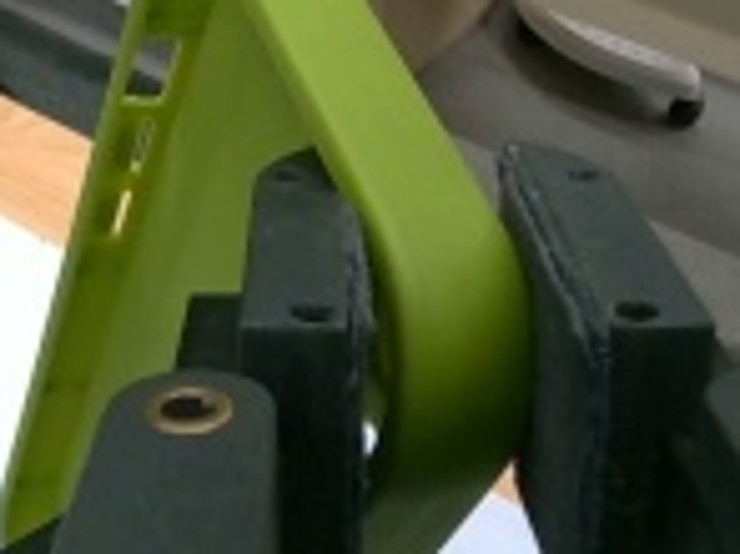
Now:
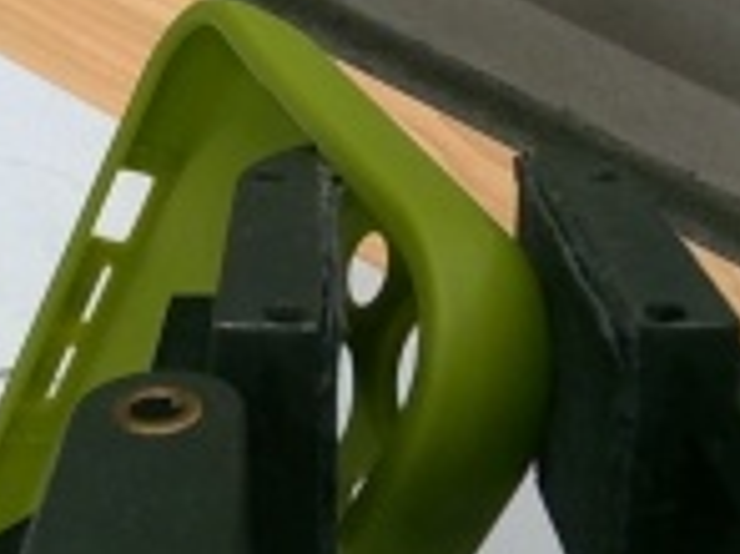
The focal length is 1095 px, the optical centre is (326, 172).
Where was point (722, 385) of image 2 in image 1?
on the gripper
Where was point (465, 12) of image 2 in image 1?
hidden
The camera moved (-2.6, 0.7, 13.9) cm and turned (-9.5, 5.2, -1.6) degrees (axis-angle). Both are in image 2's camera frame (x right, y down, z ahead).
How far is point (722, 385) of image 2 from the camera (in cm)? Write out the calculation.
Match in image 1: it moves with the camera, so can't triangulate
Depth ≈ 7.5 cm
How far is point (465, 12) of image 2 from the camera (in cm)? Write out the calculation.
Match in image 1: hidden, so can't triangulate
Depth ≈ 156.5 cm
